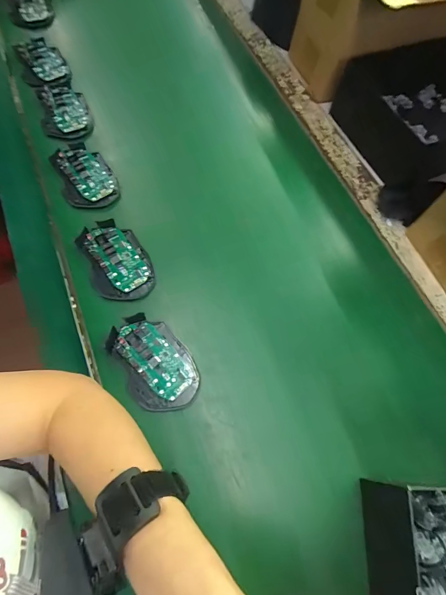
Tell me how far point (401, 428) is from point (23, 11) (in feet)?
3.634

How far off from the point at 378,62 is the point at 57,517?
2.320 ft

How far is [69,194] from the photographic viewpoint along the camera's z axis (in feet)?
1.636

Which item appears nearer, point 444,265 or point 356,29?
point 444,265

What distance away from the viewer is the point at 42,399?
264mm

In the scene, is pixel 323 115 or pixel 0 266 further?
pixel 0 266

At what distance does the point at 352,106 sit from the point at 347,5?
0.519 ft

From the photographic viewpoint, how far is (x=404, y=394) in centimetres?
48.9

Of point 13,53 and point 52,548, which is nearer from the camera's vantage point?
point 52,548

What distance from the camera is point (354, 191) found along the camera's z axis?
0.502 m

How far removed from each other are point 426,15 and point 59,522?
0.712m

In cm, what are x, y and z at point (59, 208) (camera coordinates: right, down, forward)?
(-23.7, -12.8, 48.9)

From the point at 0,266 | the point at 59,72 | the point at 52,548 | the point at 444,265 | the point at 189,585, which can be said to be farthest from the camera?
the point at 0,266

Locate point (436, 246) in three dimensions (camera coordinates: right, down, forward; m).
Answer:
(0.273, -0.065, 0.433)

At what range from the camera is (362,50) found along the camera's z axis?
1.656ft

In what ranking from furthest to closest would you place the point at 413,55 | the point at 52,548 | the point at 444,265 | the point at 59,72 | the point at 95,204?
1. the point at 59,72
2. the point at 413,55
3. the point at 95,204
4. the point at 444,265
5. the point at 52,548

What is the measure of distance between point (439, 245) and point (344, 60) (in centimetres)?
32.9

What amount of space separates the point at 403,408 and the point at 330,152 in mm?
404

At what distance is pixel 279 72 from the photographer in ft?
2.044

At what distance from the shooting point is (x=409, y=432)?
1.521 ft

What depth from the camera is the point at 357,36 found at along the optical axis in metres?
0.491

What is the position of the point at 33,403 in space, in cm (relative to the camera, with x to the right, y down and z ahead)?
(-14.5, 8.1, 25.9)

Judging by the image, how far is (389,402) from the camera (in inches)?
19.59
